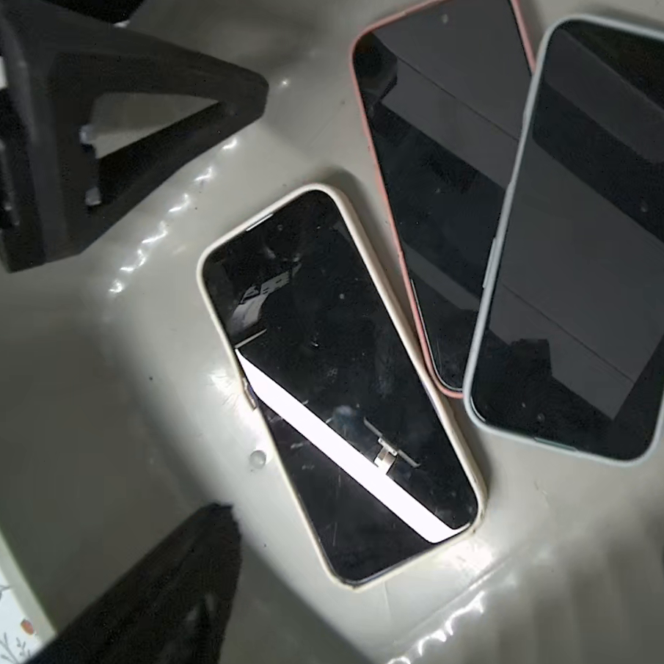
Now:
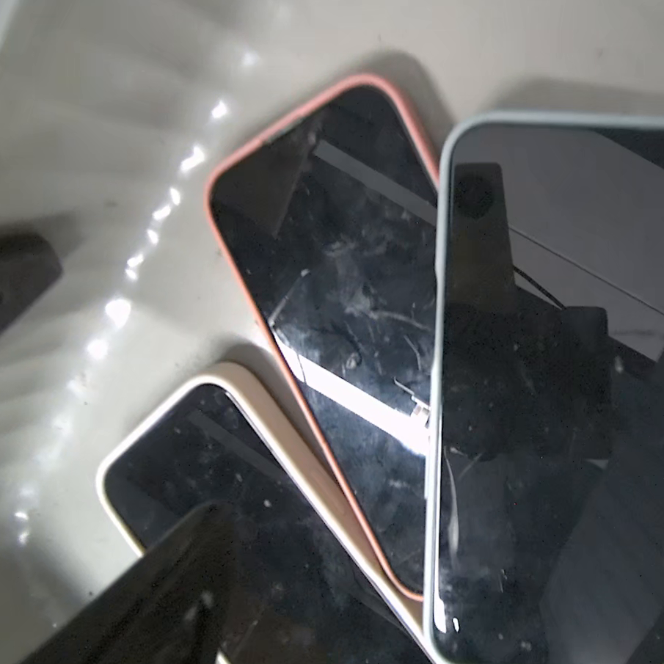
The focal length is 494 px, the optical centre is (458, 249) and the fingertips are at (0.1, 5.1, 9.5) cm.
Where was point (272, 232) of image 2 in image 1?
[393, 83]
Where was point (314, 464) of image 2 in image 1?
[387, 271]
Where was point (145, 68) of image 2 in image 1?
out of view
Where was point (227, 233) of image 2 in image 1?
[362, 79]
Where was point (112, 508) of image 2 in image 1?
[205, 287]
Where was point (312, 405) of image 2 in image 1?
[397, 221]
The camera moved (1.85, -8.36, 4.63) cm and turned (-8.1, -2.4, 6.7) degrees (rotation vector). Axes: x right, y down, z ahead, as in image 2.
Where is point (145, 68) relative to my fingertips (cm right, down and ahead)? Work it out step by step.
Same point in image 1: out of view, so can't triangulate
Depth ≈ 13.8 cm
Right of the camera ≈ -8.7 cm
Down from the camera ≈ -4.7 cm
Offset = (right, down, depth) - fingertips = (-8.7, -4.7, 13.8) - (0.1, 5.1, 9.5) = (-8.8, -9.8, 4.3) cm
Would closing now pinch that exact spot? no
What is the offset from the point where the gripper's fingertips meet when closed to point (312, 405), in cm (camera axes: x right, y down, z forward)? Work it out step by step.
Same point in image 1: (397, 221)
Lens distortion: small
Corrected for the turn = (397, 221) rotated by (8.1, 2.4, -6.7) degrees = (410, 157)
Disparity in y = 157 - 405 = -248 px
Pixels from centre = 157 - 249 = -92 px
Depth = (focal length · move down - pixels from centre · move ahead) / disparity = (494 · (-8.36) - (-92) · 4.63) / (-248) = (-4129.84 - (-425.96)) / (-248) = -3703.88 / (-248) = 14.9 cm
Right of the camera ≈ -4.4 cm
Down from the camera ≈ 4.4 cm
Offset = (right, down, depth) - fingertips = (-4.4, 4.4, 14.9) - (0.1, 5.1, 9.5) = (-4.5, -0.7, 5.4) cm
Would closing now pinch that exact spot? no
